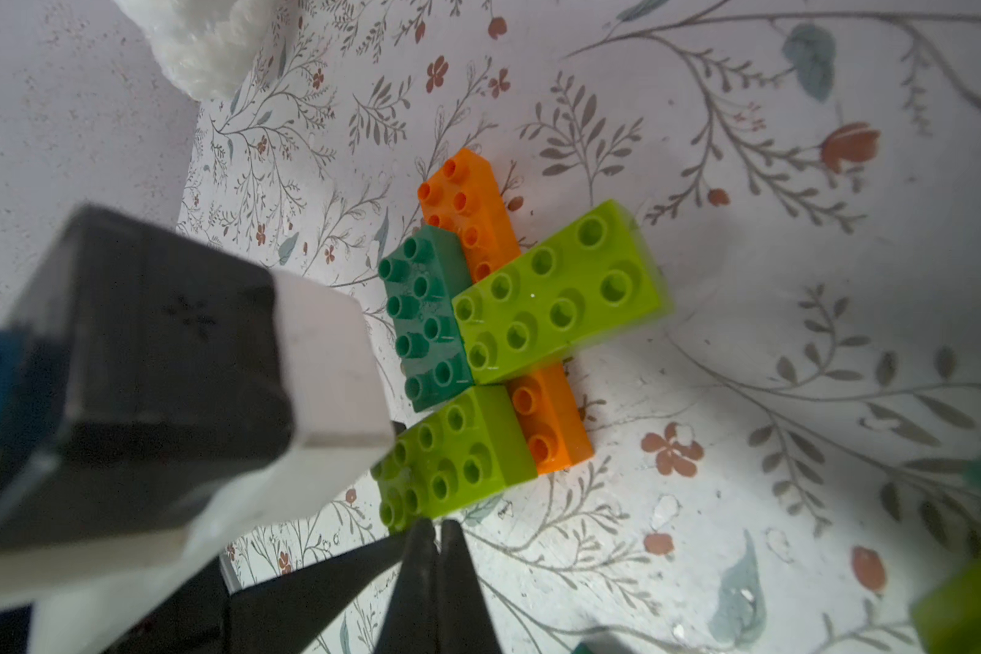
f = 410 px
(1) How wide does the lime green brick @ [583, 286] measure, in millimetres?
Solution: 32 millimetres
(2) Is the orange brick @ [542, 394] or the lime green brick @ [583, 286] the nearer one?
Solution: the lime green brick
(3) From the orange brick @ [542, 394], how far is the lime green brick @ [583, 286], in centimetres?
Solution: 4.0 centimetres
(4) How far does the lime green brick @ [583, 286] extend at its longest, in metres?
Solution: 0.063 metres
